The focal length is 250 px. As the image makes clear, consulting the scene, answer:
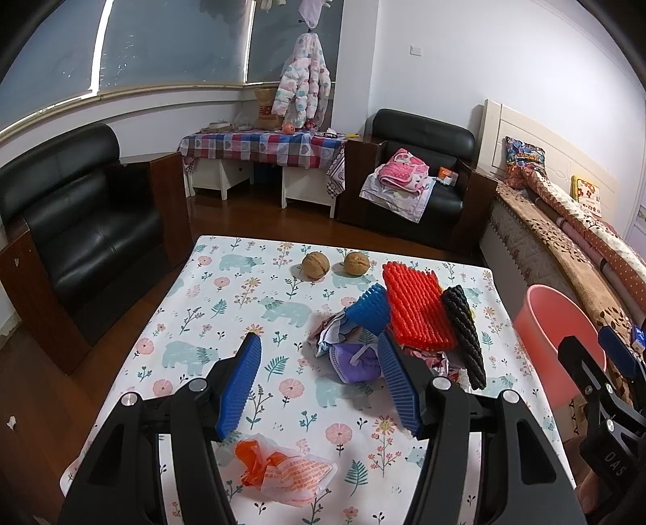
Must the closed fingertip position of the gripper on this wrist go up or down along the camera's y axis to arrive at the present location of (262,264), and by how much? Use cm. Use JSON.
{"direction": "up", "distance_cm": 5.0}

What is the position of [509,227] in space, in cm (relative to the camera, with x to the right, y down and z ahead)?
(93.5, -23.3, 96.3)

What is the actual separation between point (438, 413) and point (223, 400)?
7.0cm

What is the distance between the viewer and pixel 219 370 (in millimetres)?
86

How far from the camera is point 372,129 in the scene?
163.2 centimetres

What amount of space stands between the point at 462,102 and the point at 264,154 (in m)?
1.606

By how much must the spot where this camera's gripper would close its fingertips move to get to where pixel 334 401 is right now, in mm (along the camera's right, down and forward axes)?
(13, 84, 81)

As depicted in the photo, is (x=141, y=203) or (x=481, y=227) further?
(x=481, y=227)

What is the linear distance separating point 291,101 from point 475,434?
1853 millimetres

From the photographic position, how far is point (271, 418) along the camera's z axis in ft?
0.625

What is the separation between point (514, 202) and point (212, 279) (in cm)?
138.4

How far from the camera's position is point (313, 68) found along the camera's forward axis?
1.321m

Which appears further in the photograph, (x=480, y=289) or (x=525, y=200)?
(x=525, y=200)

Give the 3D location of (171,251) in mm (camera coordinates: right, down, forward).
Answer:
(-681, -105, 989)

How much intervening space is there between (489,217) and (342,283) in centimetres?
132.5

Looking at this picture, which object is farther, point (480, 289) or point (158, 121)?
point (158, 121)

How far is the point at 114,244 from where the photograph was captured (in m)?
0.682

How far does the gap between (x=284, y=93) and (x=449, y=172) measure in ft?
4.029

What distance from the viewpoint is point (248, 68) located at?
176.5 cm

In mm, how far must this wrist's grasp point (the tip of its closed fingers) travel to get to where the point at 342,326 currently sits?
137

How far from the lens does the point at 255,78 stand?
182.5cm

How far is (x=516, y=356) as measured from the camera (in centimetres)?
24.7

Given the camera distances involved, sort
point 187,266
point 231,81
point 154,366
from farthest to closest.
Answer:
1. point 231,81
2. point 187,266
3. point 154,366

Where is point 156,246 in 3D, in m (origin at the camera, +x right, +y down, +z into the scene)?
(-0.695, -0.117, 0.880)

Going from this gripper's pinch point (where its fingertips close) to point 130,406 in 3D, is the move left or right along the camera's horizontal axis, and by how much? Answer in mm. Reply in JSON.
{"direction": "left", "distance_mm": 62}

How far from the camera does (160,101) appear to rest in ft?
3.769

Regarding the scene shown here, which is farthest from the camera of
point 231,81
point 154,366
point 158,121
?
point 231,81
